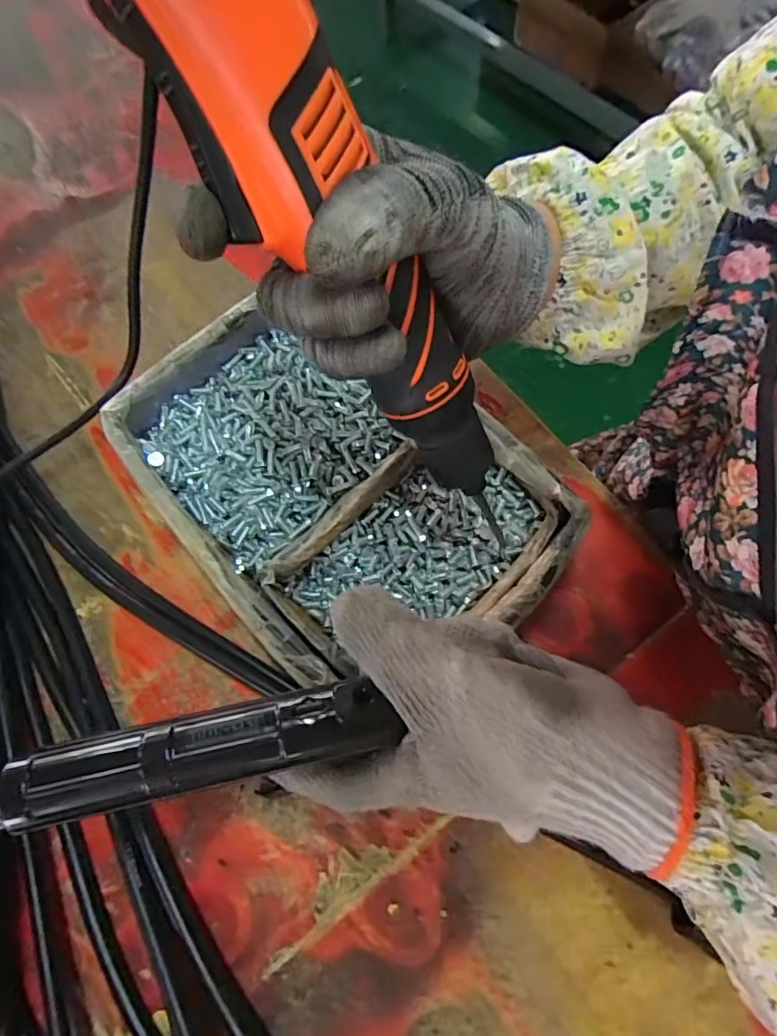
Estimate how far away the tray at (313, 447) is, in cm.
32.5
